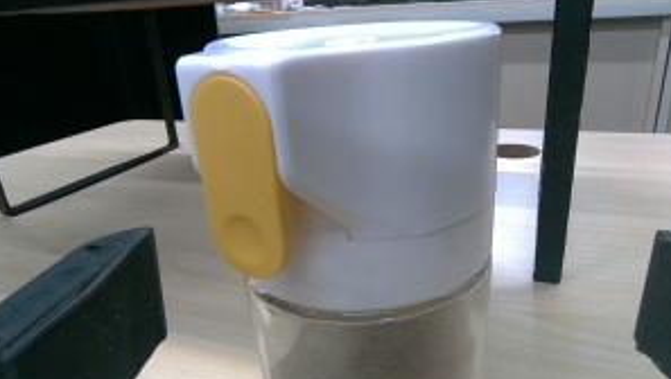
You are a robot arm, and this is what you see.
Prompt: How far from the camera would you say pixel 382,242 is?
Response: 11.7 cm

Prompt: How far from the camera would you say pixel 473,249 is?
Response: 13.1 cm

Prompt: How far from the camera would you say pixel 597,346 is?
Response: 26.1 cm

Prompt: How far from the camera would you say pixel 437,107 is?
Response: 10.7 cm

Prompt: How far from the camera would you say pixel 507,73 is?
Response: 169.8 cm

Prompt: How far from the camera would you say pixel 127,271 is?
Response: 8.2 cm

